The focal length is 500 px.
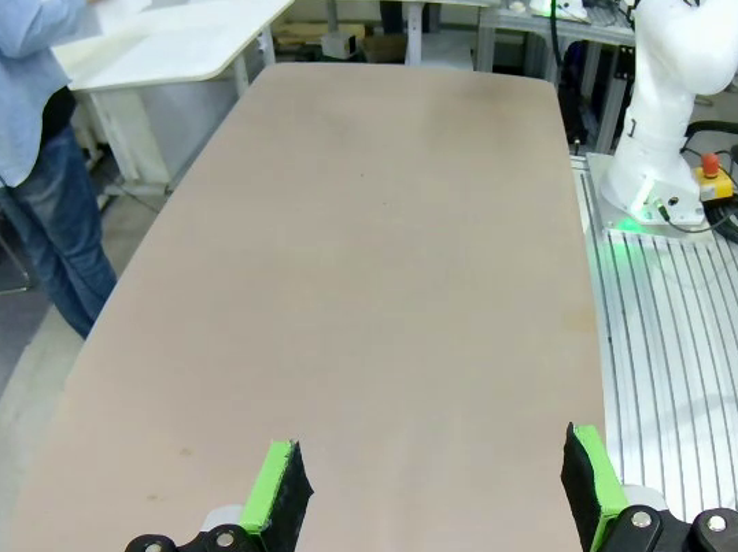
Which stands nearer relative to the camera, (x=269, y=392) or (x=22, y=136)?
(x=269, y=392)

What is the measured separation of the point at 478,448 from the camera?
1.451ft

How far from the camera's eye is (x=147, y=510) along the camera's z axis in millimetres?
409

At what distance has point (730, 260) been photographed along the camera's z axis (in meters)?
0.774

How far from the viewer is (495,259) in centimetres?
60.2

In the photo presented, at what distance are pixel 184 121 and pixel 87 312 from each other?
1.233 m

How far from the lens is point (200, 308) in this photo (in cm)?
57.3

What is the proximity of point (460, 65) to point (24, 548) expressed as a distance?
6.623 feet

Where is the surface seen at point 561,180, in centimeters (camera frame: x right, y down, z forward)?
(29.0, -14.7, 70.6)

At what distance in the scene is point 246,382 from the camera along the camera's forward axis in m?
0.502

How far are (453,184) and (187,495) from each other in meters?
0.533

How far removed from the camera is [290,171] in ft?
2.441

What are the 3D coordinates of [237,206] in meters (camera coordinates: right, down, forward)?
(-0.188, -0.101, 0.694)

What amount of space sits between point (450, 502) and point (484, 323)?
0.205 meters

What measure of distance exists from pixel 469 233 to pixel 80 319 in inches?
50.16

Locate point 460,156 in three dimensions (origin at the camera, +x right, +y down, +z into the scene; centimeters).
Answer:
(14.1, -18.6, 75.0)

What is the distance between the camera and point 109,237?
200.1 centimetres

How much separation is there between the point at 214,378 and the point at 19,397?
152.2 cm

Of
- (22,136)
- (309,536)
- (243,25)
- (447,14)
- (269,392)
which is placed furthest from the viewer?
(447,14)

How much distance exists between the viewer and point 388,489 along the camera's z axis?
42.1 cm

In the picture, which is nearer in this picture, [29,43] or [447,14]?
[29,43]

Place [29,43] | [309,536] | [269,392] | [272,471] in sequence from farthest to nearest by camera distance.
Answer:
[29,43], [269,392], [309,536], [272,471]

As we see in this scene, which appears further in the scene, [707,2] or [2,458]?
[2,458]
